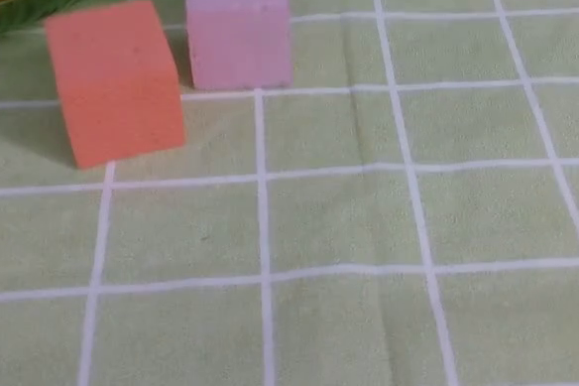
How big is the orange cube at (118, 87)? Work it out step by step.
Actual span: about 4.8 cm
Edge pixels: (101, 8), (134, 155)
Apparent span = sqrt((134 - 101)^2 + (155 - 8)^2) = 151 px
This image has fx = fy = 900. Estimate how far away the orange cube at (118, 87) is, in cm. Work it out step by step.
Depth = focal length * actual span / apparent span = 900 * 4.8 / 151 = 28.6 cm
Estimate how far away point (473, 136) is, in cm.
29.8
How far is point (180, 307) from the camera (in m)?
0.251
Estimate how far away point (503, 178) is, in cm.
28.5
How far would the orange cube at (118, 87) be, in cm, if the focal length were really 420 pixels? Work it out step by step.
Depth = focal length * actual span / apparent span = 420 * 4.8 / 151 = 13.4 cm
